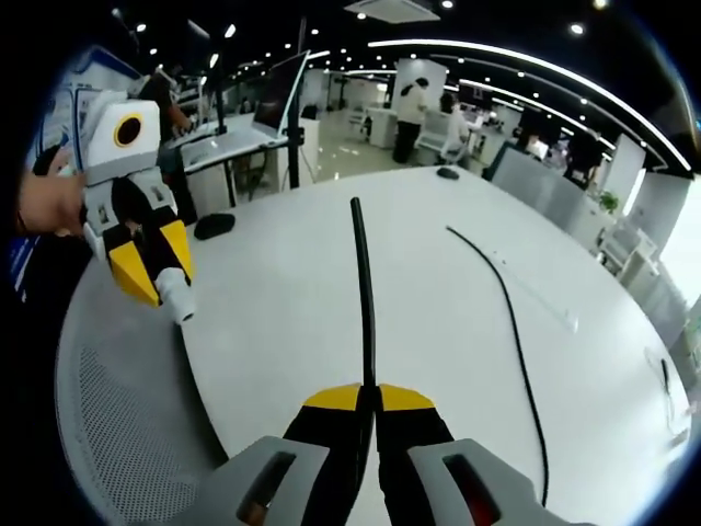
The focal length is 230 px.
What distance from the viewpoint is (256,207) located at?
515 mm

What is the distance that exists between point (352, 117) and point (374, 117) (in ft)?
2.306

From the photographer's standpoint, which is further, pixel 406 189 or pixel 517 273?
pixel 406 189

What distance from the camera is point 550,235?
64.4cm

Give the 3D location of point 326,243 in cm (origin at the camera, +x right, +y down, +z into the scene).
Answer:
(-6.5, -5.5, 43.6)

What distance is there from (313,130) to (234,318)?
1896 mm

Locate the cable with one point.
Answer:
(362,286)

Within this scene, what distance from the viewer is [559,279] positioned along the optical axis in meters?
0.450

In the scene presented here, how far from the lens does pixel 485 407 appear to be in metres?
0.233

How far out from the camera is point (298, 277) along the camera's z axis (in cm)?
36.5

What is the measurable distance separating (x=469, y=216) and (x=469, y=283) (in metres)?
0.297

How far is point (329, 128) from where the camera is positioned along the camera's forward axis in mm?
4297

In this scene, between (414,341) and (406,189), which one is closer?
(414,341)

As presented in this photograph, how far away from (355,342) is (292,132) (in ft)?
2.049

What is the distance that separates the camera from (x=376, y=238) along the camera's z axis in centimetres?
46.4

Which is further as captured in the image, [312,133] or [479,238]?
[312,133]

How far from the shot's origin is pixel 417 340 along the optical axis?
0.304 meters

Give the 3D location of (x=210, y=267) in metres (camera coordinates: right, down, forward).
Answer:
(-0.272, -0.008, 0.356)
